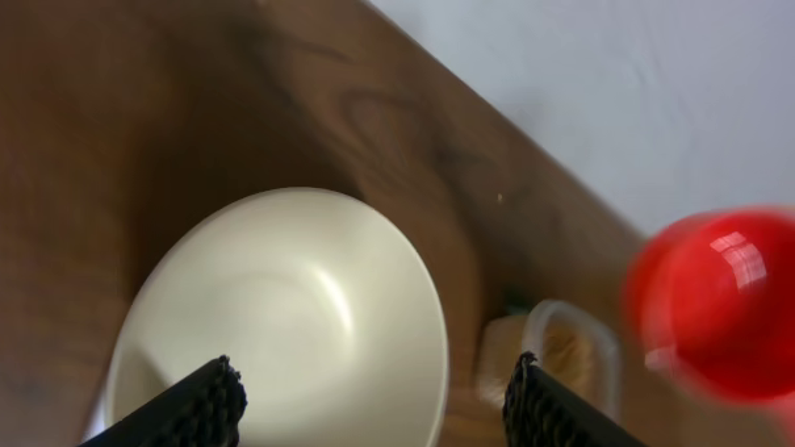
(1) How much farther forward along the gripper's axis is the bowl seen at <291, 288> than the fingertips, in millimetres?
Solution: 142 millimetres
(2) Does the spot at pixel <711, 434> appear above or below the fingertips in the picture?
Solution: Below
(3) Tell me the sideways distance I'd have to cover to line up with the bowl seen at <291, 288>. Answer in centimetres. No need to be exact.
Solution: Left 5 centimetres
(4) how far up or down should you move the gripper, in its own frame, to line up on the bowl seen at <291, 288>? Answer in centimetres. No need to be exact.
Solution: Down 7 centimetres
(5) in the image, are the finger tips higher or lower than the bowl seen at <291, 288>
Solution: Lower
